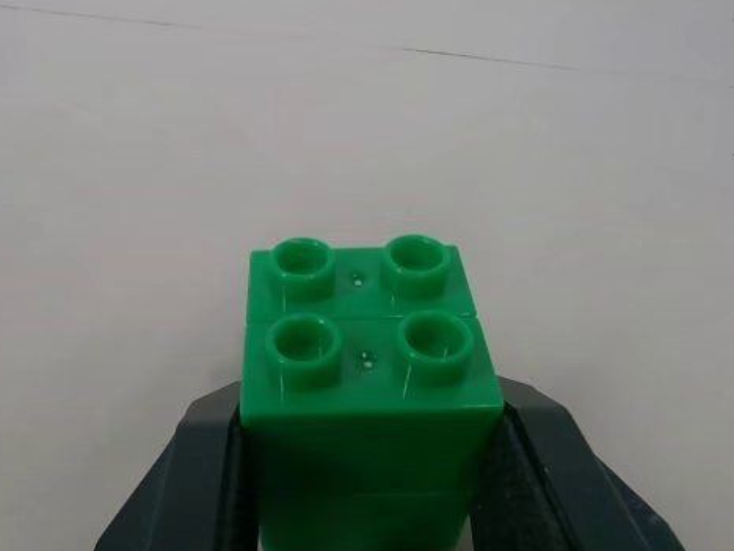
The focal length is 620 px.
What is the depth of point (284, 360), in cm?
7.8
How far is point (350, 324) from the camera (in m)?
0.088
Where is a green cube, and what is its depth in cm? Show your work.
Pixel: (370, 401)
Opposite edges: (241, 396), (499, 392)
Size in the image = √((499 − 241)² + (396 − 392)²) = 258 px
True size ≈ 3.3 cm
Distance = focal length × true size / size in the image = 620 × 3.3 / 258 = 7.9 cm
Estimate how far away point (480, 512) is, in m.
0.088
